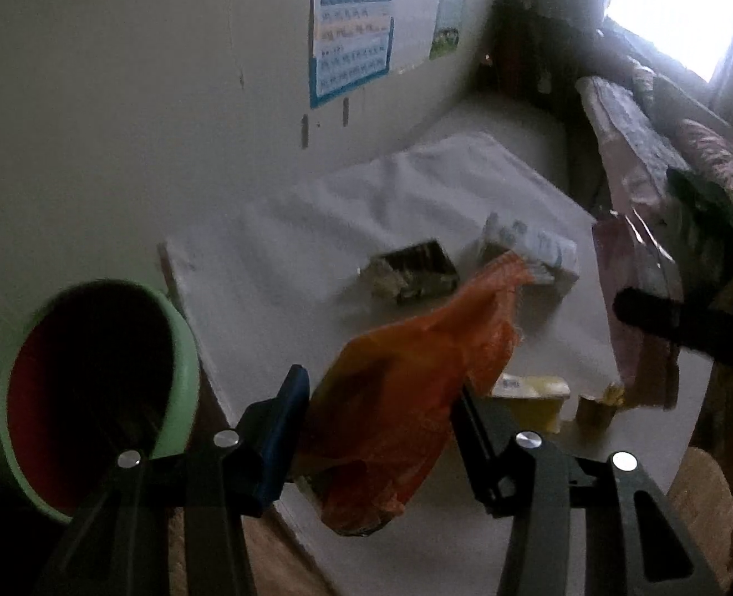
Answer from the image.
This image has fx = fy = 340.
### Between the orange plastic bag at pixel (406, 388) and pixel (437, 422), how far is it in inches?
The straight-line distance between pixel (437, 422) and the orange plastic bag at pixel (406, 388) is 0.6 inches.

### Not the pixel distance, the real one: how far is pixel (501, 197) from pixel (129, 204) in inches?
The distance of pixel (501, 197) from pixel (129, 204) is about 20.9 inches.

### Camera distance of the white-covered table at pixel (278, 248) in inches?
The z-distance from the camera to the white-covered table at pixel (278, 248) is 13.3 inches.

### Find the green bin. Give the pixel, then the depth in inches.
(100, 388), 11.5 inches

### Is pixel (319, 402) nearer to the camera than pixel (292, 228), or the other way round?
Comparing pixel (292, 228) and pixel (319, 402), the smaller distance from the camera belongs to pixel (319, 402).

